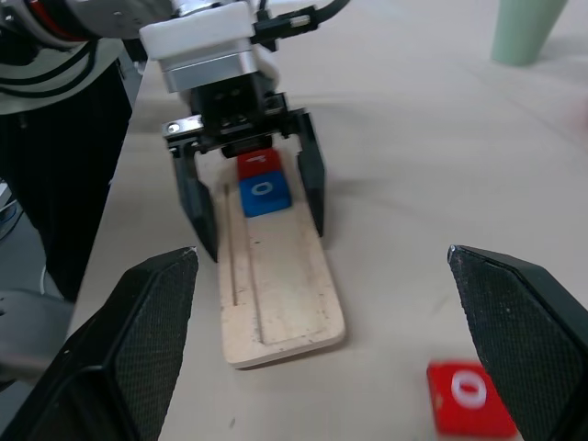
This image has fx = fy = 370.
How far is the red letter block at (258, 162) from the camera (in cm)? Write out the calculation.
Physical size ≈ 3.0 cm
Opposite edges: (238, 168), (279, 157)
Size in the image = √((279 − 238)² + (168 − 157)²) = 42 px
Depth = focal length × physical size ÷ size in the image = 370 × 3.0 ÷ 42 = 26.4 cm
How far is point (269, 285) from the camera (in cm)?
20.1
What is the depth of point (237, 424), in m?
0.155
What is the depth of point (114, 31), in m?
0.241
